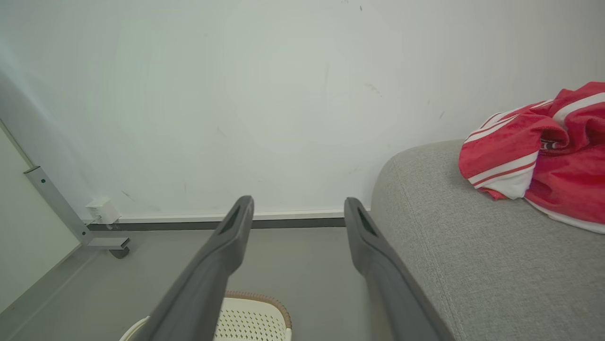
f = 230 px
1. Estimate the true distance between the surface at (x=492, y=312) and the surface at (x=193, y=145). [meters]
0.766
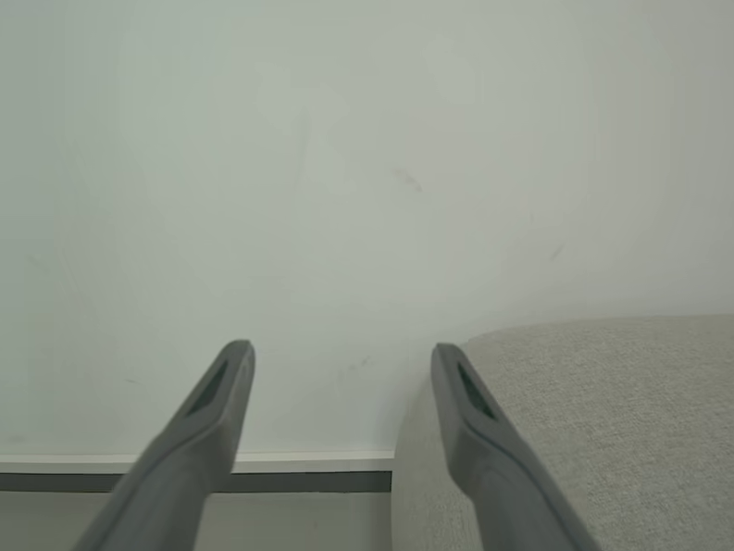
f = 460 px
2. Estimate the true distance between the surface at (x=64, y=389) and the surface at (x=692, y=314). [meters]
0.793
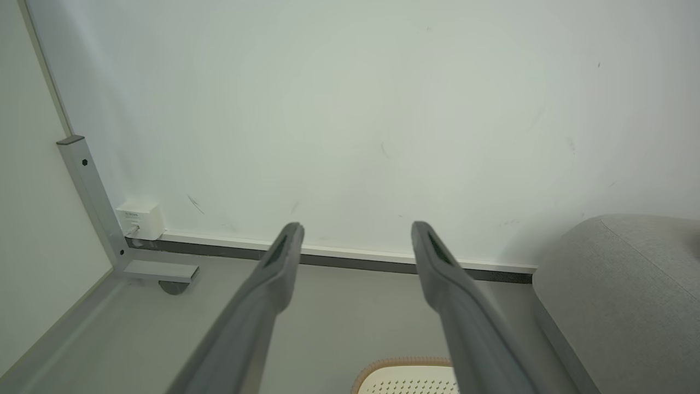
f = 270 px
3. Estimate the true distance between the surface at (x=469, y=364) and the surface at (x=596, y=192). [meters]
0.865
